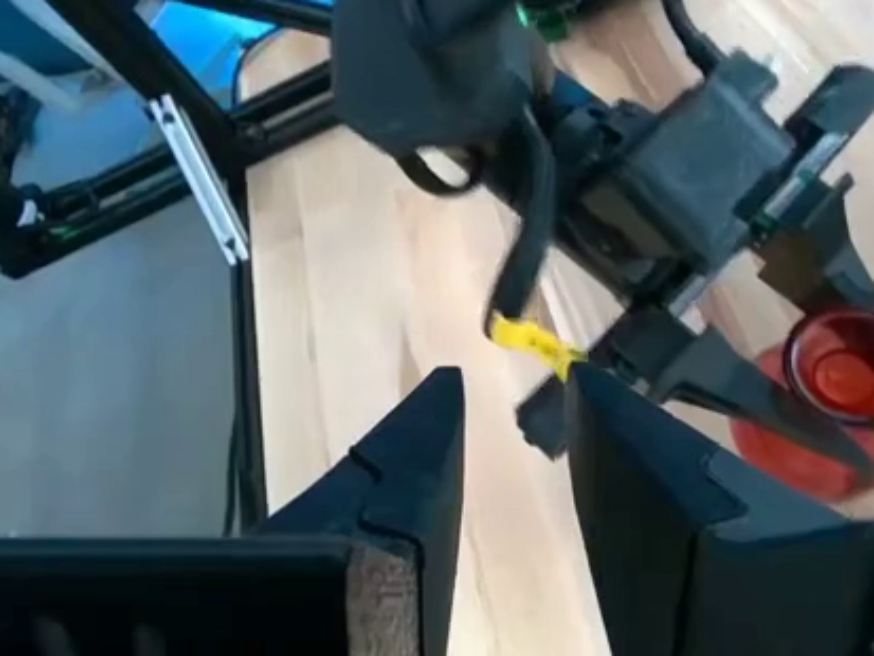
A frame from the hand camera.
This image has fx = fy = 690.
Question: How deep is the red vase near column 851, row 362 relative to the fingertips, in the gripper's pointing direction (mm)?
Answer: Approximately 117 millimeters.

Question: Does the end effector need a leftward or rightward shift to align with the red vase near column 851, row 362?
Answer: It's right for the red vase near column 851, row 362.

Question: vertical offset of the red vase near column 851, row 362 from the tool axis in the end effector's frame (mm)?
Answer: Move 57 millimeters down.

